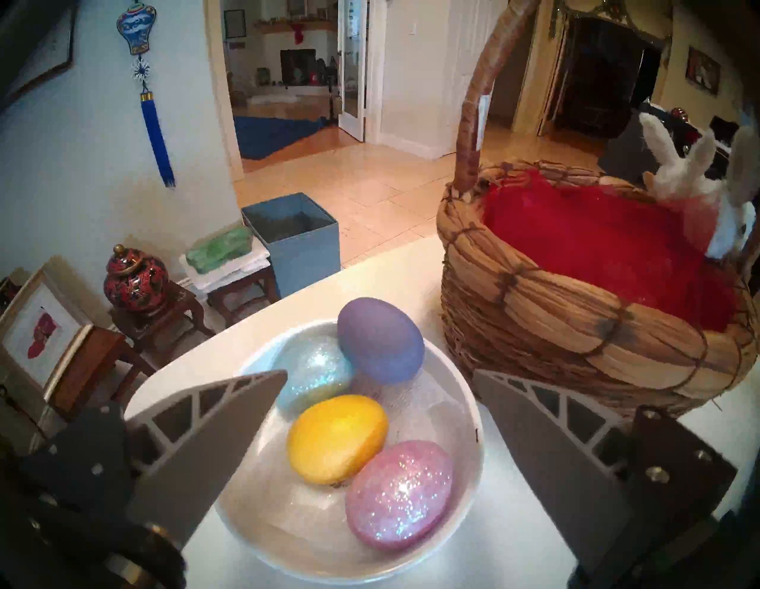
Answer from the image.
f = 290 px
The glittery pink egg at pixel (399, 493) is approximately 2.1 in in width.
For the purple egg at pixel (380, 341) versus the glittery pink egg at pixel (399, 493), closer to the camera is the glittery pink egg.
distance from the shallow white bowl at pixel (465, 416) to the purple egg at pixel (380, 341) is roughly 2.4 in
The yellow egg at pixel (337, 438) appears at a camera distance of 5.2 in.
